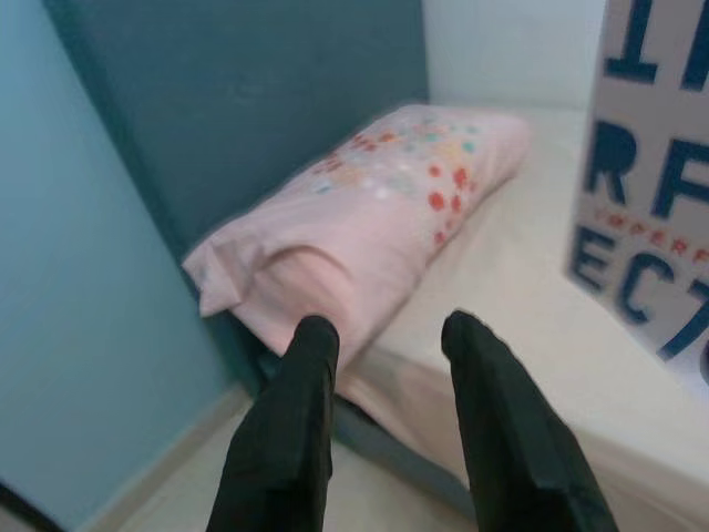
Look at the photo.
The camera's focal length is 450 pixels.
Input: Say the depth of point (243, 218). Answer in millimeters.
Output: It's about 731 mm away.
Input: Say the depth of point (417, 121). Answer in millimeters.
Output: It's about 850 mm away.
Input: Say the depth of point (569, 361). Answer in millimeters.
Output: It's about 543 mm away.
Input: Say the depth of point (373, 18). Answer in millimeters.
Output: It's about 999 mm away.
Input: Say the depth of point (142, 355). Answer in millimeters.
Output: It's about 857 mm away.
